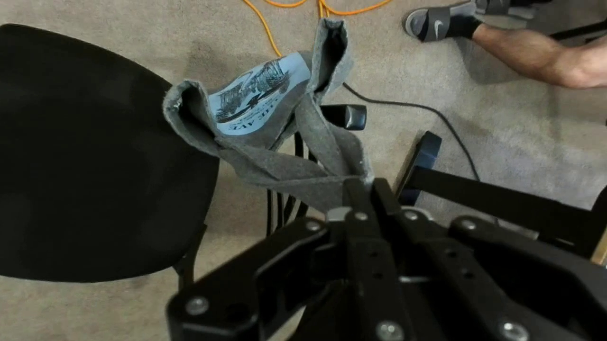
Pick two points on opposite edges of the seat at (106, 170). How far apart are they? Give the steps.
Physical size ~ 45.3 cm
Edge pixels: (103, 281), (110, 52)
Apparent size = sqrt((110 - 103)**2 + (281 - 52)**2) = 229 px
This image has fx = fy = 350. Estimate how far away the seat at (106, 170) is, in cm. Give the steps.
Depth = focal length * physical size / apparent size = 350 * 45.3 / 229 = 69.2 cm
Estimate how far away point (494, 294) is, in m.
0.079
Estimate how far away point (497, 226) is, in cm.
12.1
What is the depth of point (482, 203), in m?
0.943
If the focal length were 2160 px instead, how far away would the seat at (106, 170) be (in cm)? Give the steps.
Depth = focal length * physical size / apparent size = 2160 * 45.3 / 229 = 427.3 cm
